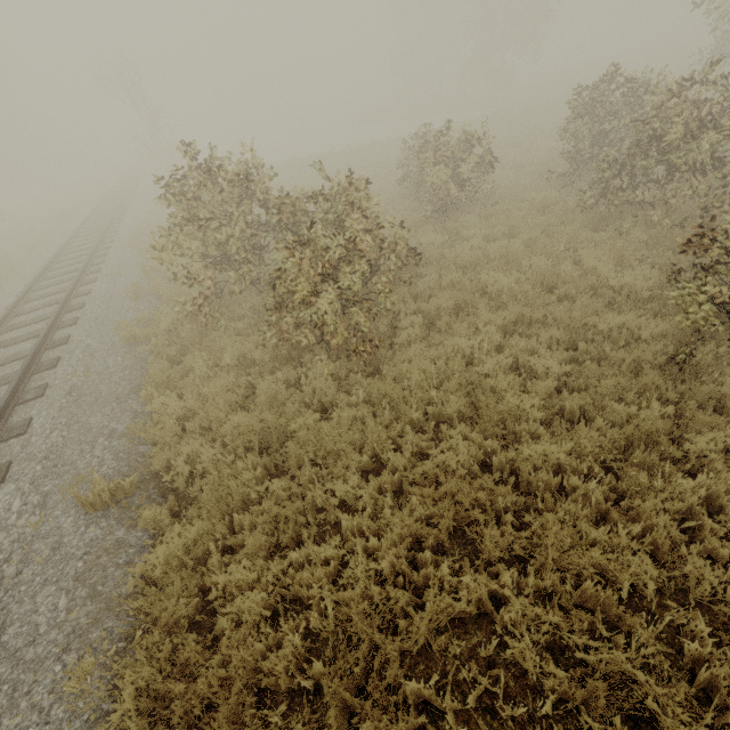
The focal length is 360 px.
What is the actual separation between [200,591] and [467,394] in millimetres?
4130

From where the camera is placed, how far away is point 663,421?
444 centimetres

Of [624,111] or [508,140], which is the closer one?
[624,111]

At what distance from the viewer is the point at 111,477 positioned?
5016 millimetres

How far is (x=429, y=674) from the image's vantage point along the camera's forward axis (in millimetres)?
3203

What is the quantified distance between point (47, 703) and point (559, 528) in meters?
4.77

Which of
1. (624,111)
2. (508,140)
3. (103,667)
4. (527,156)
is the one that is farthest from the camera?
(508,140)

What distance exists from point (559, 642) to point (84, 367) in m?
8.84

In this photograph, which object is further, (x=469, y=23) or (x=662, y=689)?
(x=469, y=23)

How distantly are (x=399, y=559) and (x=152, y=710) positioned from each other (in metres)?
2.49

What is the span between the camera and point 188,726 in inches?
122

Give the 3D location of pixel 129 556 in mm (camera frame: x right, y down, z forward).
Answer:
(-2697, 2188, 4180)

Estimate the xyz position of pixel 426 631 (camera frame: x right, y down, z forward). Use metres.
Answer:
(0.55, 2.40, 3.29)

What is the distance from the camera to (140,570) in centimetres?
398

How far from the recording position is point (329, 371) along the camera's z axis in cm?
616

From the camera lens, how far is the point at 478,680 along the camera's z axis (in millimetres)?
3088

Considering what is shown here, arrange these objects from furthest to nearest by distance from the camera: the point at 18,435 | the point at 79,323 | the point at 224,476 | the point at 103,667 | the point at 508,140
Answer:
the point at 508,140 → the point at 79,323 → the point at 18,435 → the point at 224,476 → the point at 103,667

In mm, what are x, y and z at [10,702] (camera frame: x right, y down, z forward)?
(-3023, 2877, 3115)

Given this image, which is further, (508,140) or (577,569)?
(508,140)

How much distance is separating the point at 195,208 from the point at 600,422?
7.99 meters

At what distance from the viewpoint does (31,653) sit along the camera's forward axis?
134 inches
